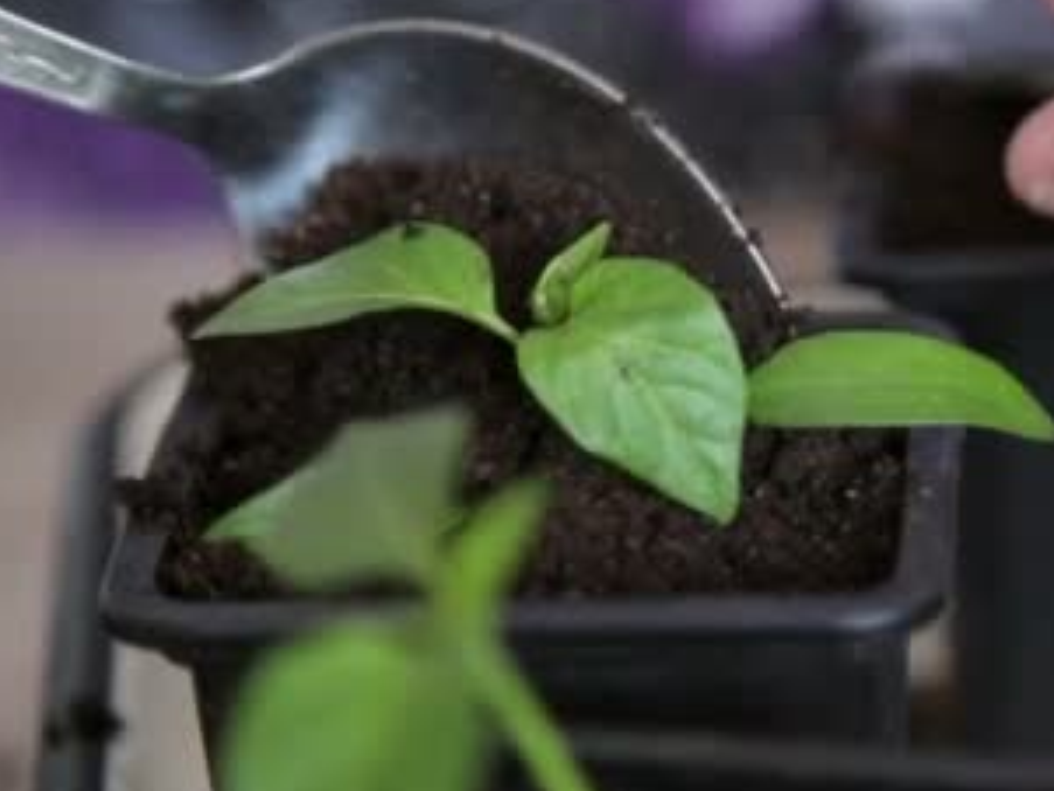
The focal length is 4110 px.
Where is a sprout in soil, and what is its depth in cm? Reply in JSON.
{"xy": [642, 358], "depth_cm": 35.4}
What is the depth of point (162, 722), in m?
0.461
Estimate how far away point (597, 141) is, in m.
0.411
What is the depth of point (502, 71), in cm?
41.5
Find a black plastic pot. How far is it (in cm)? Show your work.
Pixel: (632, 638)
Opposite edges: (113, 631), (926, 617)
Size in pixels = √((926 - 113)² + (631 - 617)²) = 813 px
Actual size ≈ 6.7 cm
Distance = focal length × actual size / size in pixels = 4110 × 6.7 / 813 = 33.9 cm
